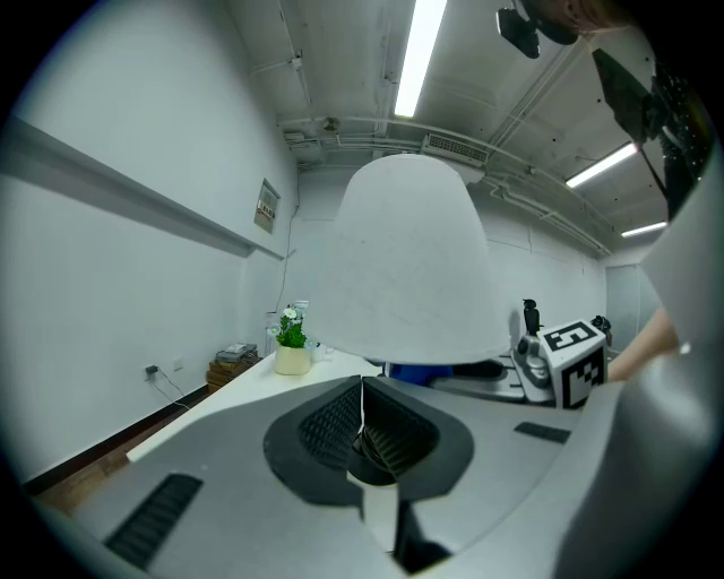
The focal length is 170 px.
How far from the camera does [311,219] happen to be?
8.133ft

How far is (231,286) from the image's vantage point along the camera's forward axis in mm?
1511

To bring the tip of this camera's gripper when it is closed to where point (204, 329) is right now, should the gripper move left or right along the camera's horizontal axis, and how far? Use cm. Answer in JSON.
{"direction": "left", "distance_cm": 136.5}

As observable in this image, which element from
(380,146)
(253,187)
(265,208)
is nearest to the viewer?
(253,187)

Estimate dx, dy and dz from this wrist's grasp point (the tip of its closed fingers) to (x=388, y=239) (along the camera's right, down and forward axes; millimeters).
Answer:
(11, -88, 0)

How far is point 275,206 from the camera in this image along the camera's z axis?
196.1 centimetres

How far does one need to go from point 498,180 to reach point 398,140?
1.668 meters

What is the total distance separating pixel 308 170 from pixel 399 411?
3.327 m

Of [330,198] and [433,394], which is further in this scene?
[330,198]

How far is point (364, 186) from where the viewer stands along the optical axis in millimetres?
138

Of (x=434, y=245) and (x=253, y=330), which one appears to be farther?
(x=253, y=330)

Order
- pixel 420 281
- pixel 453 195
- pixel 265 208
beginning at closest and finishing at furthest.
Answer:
pixel 420 281
pixel 453 195
pixel 265 208

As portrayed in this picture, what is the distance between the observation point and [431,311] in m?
0.092

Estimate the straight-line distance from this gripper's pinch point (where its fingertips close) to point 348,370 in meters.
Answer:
0.455

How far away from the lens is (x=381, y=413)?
0.078m

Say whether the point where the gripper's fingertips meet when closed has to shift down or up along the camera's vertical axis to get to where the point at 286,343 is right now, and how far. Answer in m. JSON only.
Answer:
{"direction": "down", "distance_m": 0.092}

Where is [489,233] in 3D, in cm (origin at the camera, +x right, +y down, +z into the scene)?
(224.0, -99.9, 248.9)

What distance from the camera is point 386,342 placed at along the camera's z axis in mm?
91

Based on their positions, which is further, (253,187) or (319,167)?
(319,167)

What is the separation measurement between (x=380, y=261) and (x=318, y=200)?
285.7 cm

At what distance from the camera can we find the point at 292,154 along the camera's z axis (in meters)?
2.093

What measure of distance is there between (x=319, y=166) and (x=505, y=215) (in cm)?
343.2

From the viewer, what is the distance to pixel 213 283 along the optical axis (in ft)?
4.155

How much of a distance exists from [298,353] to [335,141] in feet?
9.095

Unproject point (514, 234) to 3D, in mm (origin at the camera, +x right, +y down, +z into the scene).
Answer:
(2886, -1058, 2495)

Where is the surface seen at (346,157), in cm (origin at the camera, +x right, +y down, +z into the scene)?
(-22.7, -220.0, 240.3)

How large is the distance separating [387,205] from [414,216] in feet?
0.075
